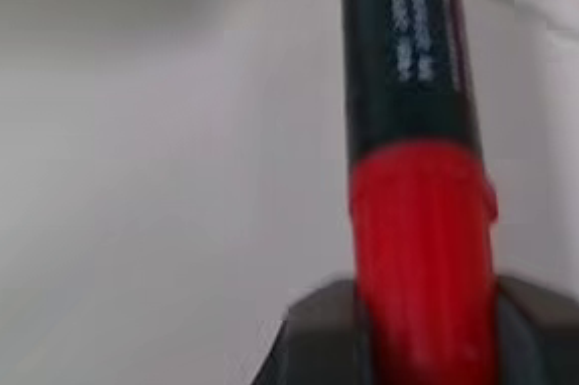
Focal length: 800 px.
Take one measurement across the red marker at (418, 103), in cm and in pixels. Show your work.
Actual span ≈ 1.7 cm
Endpoints: (347, 109), (471, 99)
Apparent span = sqrt((471 - 347)^2 + (109 - 99)^2) = 124 px
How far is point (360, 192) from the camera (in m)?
0.100
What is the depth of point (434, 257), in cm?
9.1
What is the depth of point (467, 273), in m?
0.091
